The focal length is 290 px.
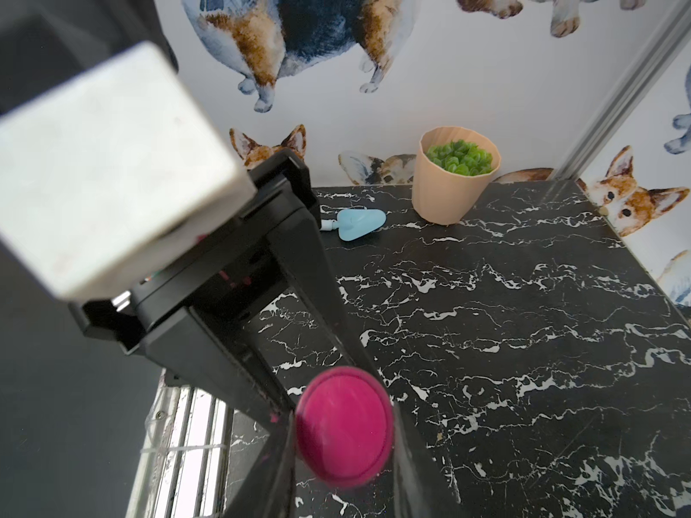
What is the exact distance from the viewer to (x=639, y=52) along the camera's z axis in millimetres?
495

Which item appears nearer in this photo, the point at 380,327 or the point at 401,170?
the point at 380,327

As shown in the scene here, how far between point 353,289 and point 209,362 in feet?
1.217

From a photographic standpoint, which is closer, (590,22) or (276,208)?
(276,208)

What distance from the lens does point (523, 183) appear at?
0.622m

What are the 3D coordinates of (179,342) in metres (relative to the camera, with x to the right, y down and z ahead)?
(-0.057, 0.027, 0.100)

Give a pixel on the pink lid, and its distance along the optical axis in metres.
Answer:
[343,433], 0.087 metres

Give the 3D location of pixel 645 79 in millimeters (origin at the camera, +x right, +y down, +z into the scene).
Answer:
(520, -290, 503)

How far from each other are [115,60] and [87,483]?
452 mm

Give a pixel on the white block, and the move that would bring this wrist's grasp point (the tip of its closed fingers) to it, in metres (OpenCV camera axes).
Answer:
(87, 171), offset (-0.034, -0.062, -0.058)

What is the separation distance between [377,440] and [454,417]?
1.103 ft

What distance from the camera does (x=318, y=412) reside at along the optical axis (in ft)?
0.293

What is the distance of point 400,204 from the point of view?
57.7 cm

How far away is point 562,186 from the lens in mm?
623

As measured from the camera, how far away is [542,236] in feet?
1.771

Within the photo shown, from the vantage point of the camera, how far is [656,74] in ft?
1.628

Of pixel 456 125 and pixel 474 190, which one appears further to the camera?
pixel 456 125

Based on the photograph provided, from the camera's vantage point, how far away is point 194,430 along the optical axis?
347mm

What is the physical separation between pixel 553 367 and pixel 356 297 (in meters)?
0.293
